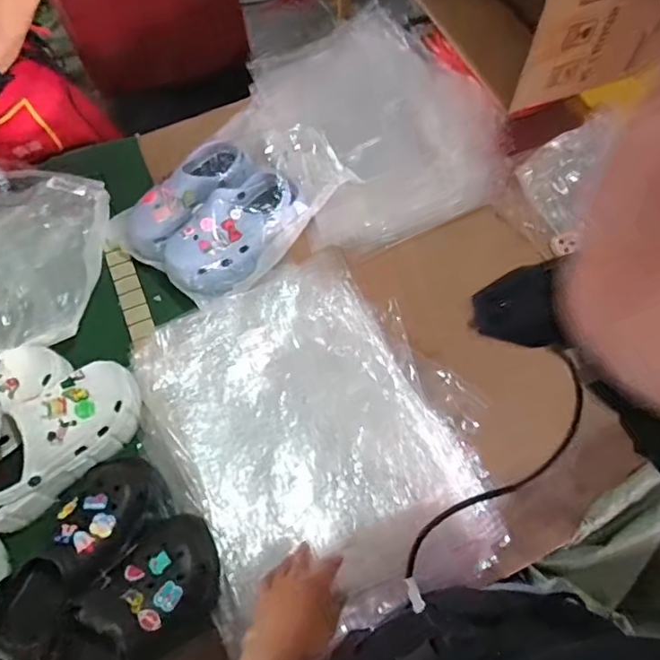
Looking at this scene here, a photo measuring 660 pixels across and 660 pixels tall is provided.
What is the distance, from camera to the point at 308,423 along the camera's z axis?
0.698 metres

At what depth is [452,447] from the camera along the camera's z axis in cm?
66.5

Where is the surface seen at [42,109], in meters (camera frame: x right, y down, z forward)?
(-0.478, -0.366, 0.890)

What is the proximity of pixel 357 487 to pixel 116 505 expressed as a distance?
28.8 centimetres

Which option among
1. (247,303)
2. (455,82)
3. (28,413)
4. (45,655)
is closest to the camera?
(45,655)

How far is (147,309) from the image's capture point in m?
0.835

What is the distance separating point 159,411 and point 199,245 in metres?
0.256

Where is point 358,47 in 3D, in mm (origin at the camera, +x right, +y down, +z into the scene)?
(51, -510, 961)

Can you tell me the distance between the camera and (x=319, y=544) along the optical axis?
2.087ft

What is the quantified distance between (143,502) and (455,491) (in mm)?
376

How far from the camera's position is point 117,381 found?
71.4cm

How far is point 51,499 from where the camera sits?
679 millimetres

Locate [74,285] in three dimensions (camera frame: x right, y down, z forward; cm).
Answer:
(-39.9, -6.9, 83.8)

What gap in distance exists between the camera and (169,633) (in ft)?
2.015

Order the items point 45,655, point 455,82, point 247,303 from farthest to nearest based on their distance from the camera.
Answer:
1. point 455,82
2. point 247,303
3. point 45,655

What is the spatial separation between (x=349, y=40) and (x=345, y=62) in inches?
1.61

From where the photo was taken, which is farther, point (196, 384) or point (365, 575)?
point (196, 384)

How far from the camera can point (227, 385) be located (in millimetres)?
716

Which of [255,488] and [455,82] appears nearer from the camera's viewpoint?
[255,488]

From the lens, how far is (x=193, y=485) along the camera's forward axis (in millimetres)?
664

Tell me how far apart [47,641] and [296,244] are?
0.605 metres

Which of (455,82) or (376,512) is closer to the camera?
(376,512)

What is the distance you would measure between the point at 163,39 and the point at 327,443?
1.139 m
